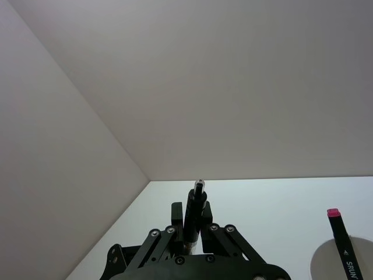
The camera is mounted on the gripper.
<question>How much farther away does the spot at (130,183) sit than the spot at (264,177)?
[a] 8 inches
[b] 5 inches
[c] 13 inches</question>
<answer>c</answer>
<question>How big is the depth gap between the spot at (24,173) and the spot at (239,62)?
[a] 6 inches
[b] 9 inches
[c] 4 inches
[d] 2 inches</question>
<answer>b</answer>
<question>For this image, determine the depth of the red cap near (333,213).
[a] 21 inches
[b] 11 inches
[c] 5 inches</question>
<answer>b</answer>
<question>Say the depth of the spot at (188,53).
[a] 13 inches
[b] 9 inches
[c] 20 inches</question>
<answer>c</answer>
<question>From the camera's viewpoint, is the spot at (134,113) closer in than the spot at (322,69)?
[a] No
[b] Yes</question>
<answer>a</answer>
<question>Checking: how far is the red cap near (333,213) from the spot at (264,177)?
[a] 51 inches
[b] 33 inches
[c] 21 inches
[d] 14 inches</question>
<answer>d</answer>
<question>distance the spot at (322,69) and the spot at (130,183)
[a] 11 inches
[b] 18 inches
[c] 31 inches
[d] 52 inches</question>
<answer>c</answer>
